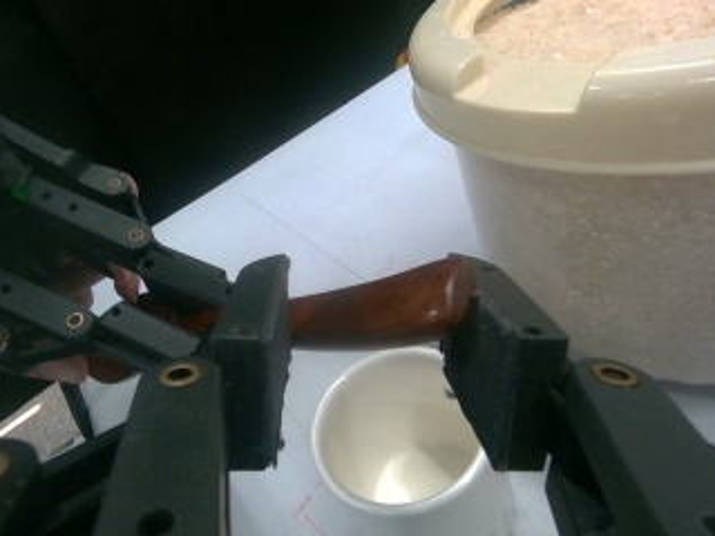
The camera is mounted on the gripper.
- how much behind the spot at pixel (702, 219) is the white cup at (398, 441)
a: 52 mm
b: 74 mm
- b
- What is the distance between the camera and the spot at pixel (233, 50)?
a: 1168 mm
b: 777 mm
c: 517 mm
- a
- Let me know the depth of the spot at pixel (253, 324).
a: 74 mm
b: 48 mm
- a
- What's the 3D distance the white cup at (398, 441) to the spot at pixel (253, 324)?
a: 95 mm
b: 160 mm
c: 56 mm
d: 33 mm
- b
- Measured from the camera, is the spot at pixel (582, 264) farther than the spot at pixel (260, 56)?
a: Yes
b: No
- b
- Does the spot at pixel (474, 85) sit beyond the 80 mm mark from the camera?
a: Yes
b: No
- a
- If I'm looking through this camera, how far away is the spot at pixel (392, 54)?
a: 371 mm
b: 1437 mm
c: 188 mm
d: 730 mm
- b
